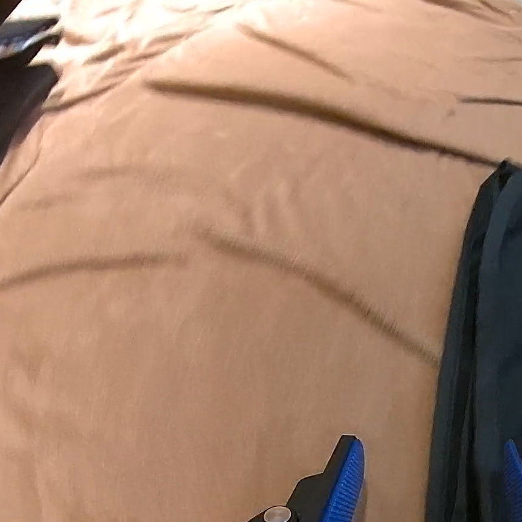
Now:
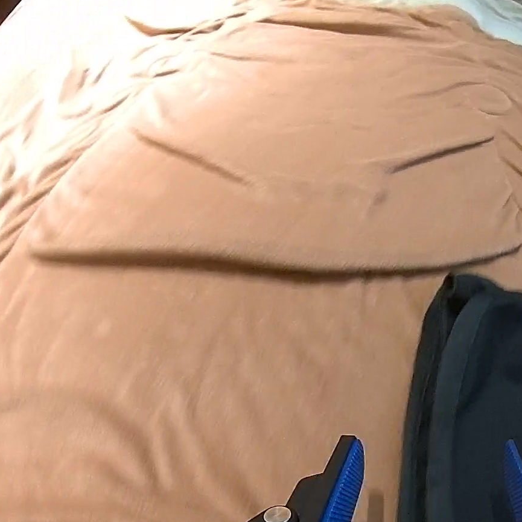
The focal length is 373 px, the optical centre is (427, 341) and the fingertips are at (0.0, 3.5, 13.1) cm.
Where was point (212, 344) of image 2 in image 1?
[319, 160]
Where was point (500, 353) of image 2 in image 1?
out of view
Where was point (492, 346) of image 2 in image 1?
out of view
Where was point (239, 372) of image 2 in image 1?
[340, 181]
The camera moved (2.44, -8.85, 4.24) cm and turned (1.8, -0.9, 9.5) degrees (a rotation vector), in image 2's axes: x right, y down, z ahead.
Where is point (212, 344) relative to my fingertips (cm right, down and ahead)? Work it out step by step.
In image 1: (319, 160)
Lens distortion: too large to triangulate
Estimated depth ≈ 15.2 cm
Right of the camera ≈ -9.9 cm
Down from the camera ≈ 0.1 cm
From the fingertips = (right, down, depth) - fingertips = (-9.9, 0.1, 15.2) - (0.0, 3.5, 13.1) = (-9.9, -3.4, 2.1) cm
Is that point where the fingertips would close? no
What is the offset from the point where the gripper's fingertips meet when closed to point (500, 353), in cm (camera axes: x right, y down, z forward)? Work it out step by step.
In image 1: out of view, so can't triangulate
Estimated depth ≈ 17.3 cm
Right of the camera = (x - centre x) × depth / focal length = (500 - 427) × 17.3 / 373 = 3.4 cm
Down from the camera = (y - centre y) × depth / focal length = (353 - 341) × 17.3 / 373 = 0.6 cm
From the fingertips = (right, down, depth) - fingertips = (3.4, 0.6, 17.3) - (0.0, 3.5, 13.1) = (3.4, -2.9, 4.2) cm
Is that point where the fingertips would close? no
